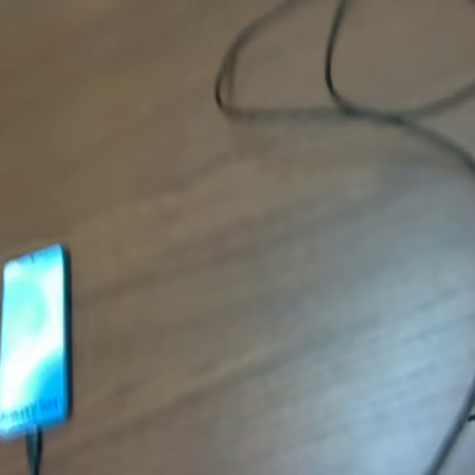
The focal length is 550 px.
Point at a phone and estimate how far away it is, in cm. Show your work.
Location: (34, 348)
Edge pixels: (34, 254), (34, 431)
Size in the image = 431 − 254 = 177 px
Physical size ≈ 15.9 cm
Distance from the camera = focal length × physical size ÷ size in the image = 550 × 15.9 ÷ 177 = 49.4 cm
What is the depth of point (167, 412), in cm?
42.4
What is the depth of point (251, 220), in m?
0.47
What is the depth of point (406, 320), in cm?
38.4
